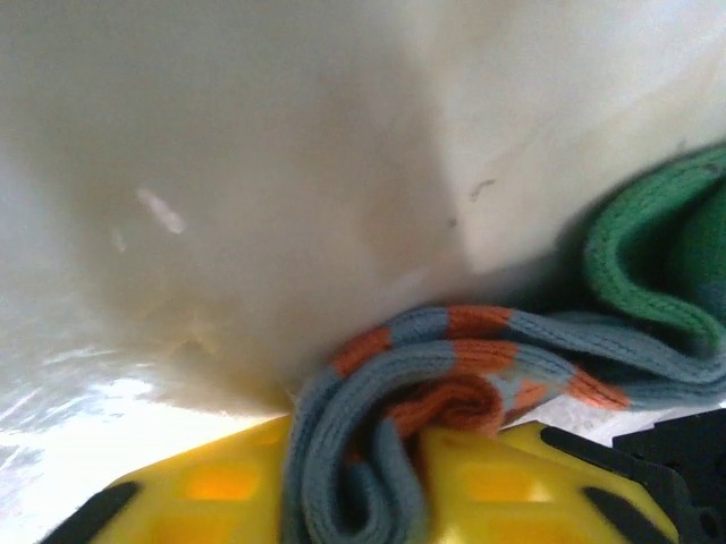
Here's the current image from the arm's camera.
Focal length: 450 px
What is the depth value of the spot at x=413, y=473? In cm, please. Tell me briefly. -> The spot at x=413, y=473 appears at a camera distance of 7.2 cm.
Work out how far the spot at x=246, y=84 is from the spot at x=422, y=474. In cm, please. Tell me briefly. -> Between the spot at x=246, y=84 and the spot at x=422, y=474, the distance is 6.5 cm.
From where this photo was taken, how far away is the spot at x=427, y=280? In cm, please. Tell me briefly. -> The distance from the camera to the spot at x=427, y=280 is 7.0 cm.
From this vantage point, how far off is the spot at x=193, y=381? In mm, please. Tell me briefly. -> The estimated depth of the spot at x=193, y=381 from the camera is 65 mm.
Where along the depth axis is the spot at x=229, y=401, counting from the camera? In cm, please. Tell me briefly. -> The estimated depth of the spot at x=229, y=401 from the camera is 7.4 cm.
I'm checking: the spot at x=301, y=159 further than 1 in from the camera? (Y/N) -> Y
